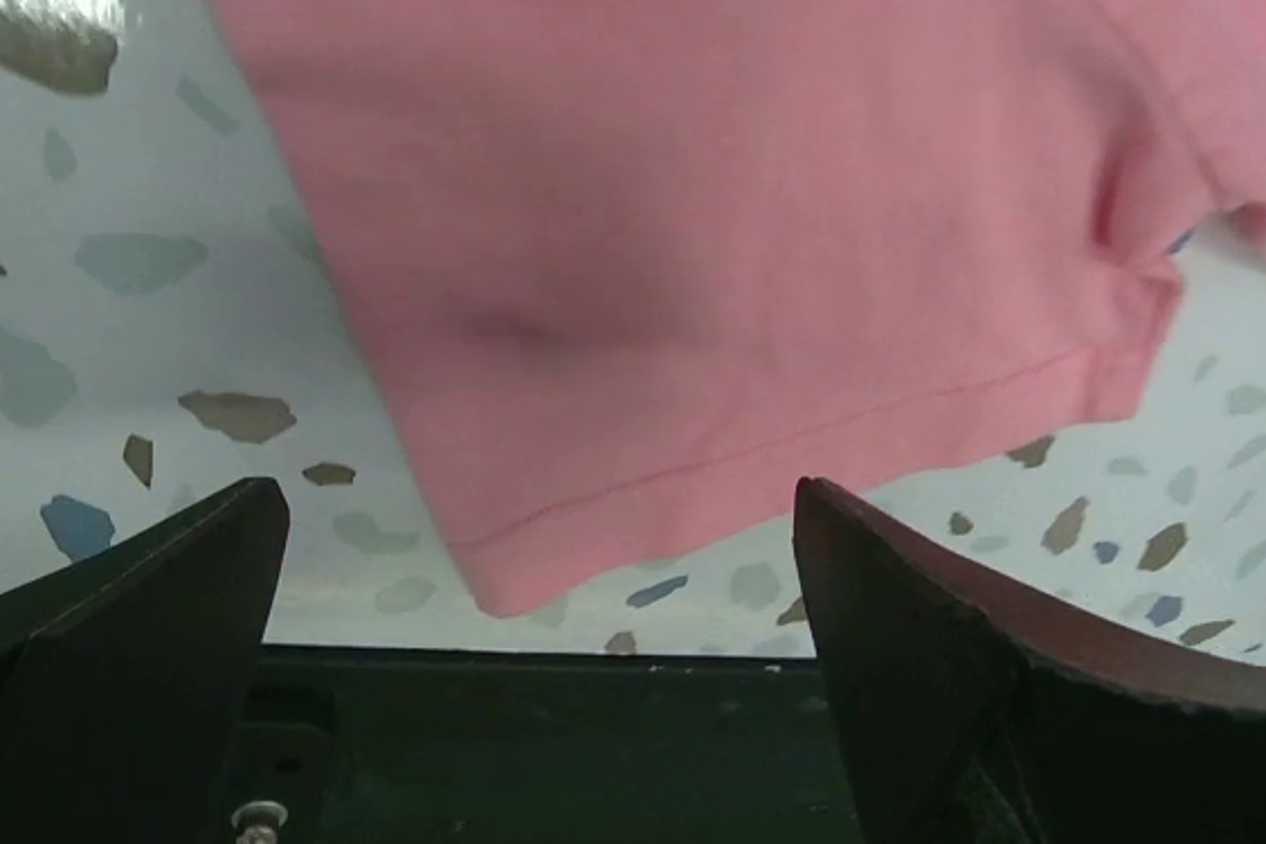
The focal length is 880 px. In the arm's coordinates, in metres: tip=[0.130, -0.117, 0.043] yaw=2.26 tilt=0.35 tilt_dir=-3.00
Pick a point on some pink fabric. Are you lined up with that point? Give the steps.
Pink fabric: at (745, 145)
Going straight down, the gripper lands at: (509, 383)
Gap right in the image ≈ 0.045 m
Gap up in the image ≈ 0.047 m
Image right, in the arm's axes = (cos(yaw), sin(yaw)) = (cos(2.26), sin(2.26)) = (-0.636, 0.772)
Image up, in the arm's axes = (-sin(yaw), cos(yaw)) = (-0.772, -0.636)
Move = gap right × image right + gap up × image up = 0.045 × (-0.636, 0.772) + 0.047 × (-0.772, -0.636) = (-0.065, 0.005) m
New position = tip + move = (0.130, -0.117) + (-0.065, 0.005) = (0.065, -0.112) m
Distance to move = √((-0.065)² + 0.005²) = 0.065 m
Lined up (within 0.02 m)? 0.065 ≥ 0.02, so no
